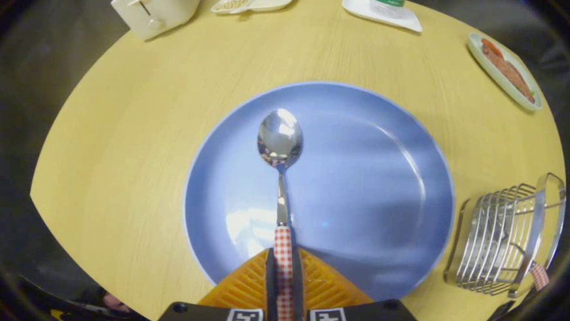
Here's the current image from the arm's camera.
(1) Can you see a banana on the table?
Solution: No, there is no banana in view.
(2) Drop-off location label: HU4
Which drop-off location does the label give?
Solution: The label gives drop-off location HU4.
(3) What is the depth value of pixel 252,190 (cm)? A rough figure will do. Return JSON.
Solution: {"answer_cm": 17}
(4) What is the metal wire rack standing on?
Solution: The light wooden table
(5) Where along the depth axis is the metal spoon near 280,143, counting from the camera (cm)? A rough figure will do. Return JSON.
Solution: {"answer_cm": 17}
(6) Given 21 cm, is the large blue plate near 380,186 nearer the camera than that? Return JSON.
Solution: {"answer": true}
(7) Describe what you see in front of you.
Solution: An orange gripper holds a spoon with a red and white checked handle over a blue plate on a light wooden table, with a metal wire rack to the right and other items near the far edge.
